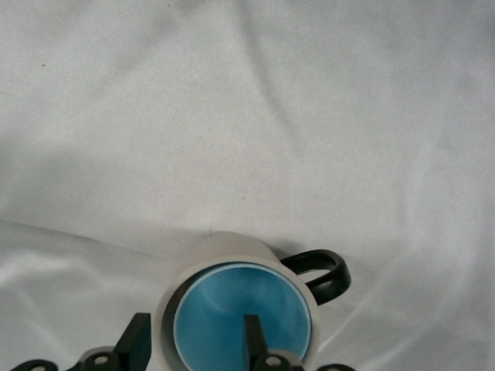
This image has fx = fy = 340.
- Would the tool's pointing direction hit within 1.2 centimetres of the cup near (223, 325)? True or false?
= false
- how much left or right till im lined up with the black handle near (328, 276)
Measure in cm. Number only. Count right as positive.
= 7.6
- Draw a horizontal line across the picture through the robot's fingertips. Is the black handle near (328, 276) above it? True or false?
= true
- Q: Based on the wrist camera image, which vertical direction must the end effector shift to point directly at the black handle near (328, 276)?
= up
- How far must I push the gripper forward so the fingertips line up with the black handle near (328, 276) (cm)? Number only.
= 3.9
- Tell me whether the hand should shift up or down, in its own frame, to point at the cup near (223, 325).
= down
